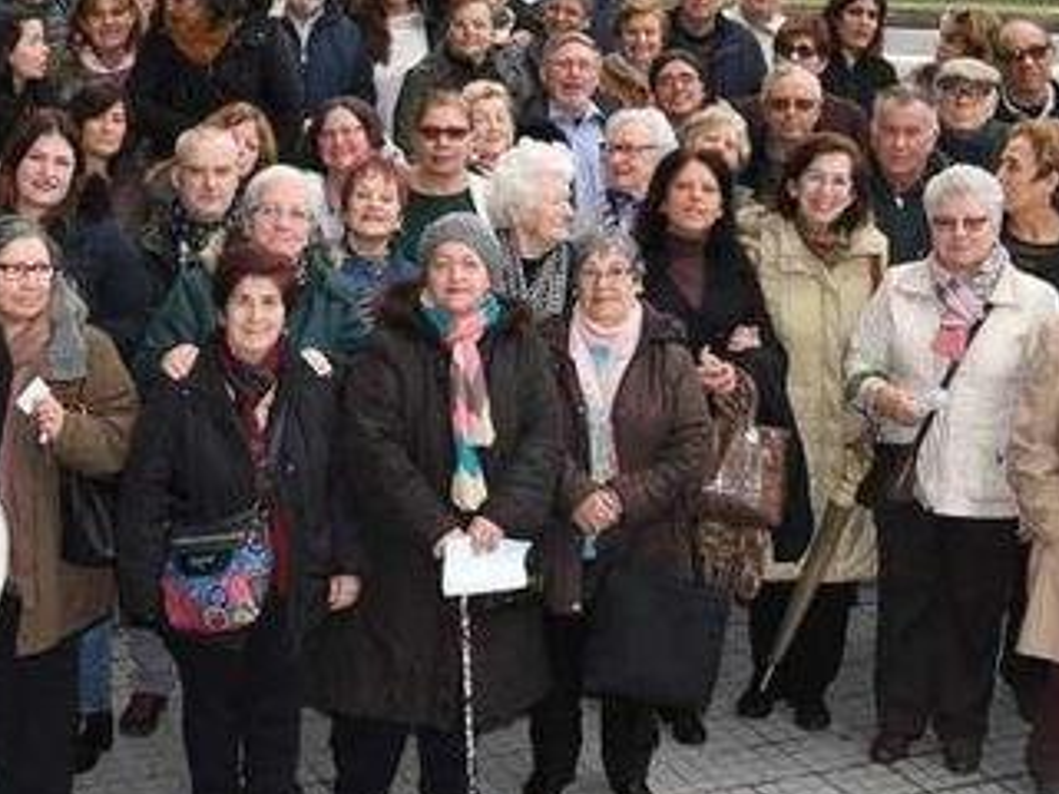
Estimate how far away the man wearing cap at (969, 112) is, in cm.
721.5
